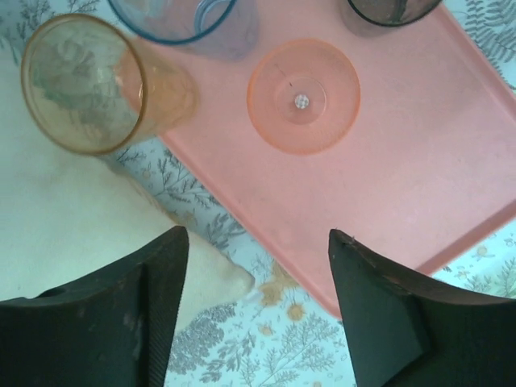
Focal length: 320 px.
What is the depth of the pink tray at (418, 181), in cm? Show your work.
Real size ≈ 27.6 cm
Opposite edges: (225, 206), (470, 41)
Apparent size = sqrt((470 - 225)^2 + (206 - 41)^2) = 295 px
Depth = focal length * real size / apparent size = 320 * 27.6 / 295 = 29.9 cm
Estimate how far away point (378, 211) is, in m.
0.327
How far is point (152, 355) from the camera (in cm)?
9.9
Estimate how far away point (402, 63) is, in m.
0.289
